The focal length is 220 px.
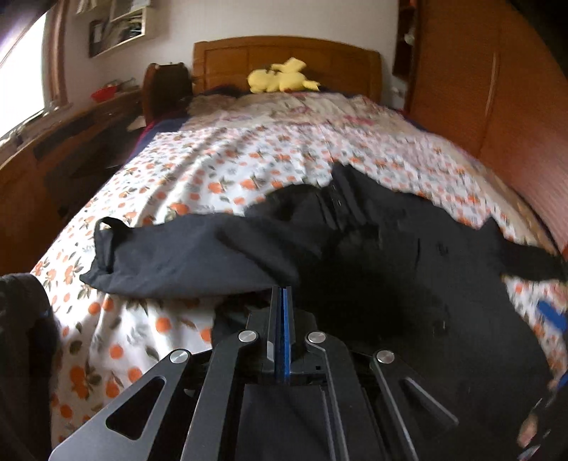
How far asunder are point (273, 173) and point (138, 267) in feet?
1.150

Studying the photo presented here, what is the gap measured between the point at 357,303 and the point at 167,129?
99.9 cm

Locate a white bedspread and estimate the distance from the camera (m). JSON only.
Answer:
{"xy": [220, 167], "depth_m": 0.490}

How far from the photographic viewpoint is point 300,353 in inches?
2.91

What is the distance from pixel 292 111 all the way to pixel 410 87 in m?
0.967

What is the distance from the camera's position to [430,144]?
70.6 cm

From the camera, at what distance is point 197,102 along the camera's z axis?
108.5 cm

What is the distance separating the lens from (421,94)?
1039mm

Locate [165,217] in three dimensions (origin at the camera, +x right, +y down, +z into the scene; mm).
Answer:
(-203, -36, 340)

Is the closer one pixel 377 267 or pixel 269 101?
pixel 377 267

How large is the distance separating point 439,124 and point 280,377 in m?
1.524

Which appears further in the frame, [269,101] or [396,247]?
[269,101]

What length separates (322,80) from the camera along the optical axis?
4.331ft

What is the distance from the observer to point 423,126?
1060 millimetres

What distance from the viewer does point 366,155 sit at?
596mm

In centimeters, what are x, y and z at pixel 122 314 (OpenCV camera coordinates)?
(-20.7, 9.8, 21.4)

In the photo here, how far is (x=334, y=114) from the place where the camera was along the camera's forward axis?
3.415 ft

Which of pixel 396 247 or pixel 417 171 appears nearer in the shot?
pixel 396 247
